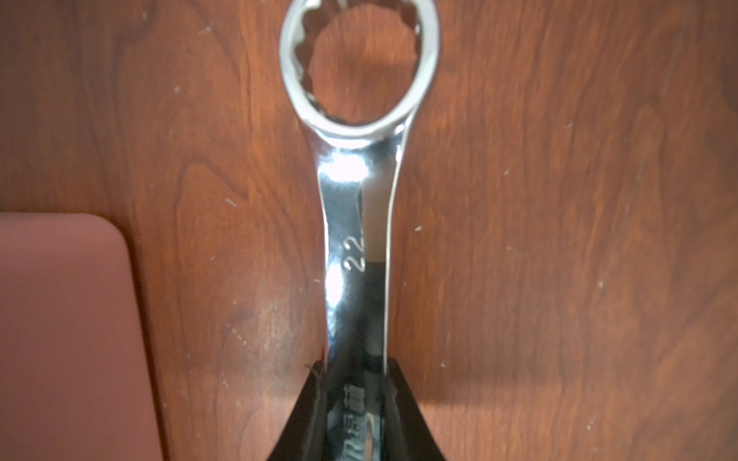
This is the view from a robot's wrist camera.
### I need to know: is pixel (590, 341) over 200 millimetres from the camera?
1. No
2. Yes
1. No

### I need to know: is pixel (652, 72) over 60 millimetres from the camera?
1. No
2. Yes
2. Yes

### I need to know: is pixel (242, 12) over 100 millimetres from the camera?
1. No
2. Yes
1. No

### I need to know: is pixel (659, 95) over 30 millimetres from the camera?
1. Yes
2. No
1. Yes

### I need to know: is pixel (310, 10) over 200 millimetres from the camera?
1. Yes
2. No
2. No

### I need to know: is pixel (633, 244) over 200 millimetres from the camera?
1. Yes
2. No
2. No

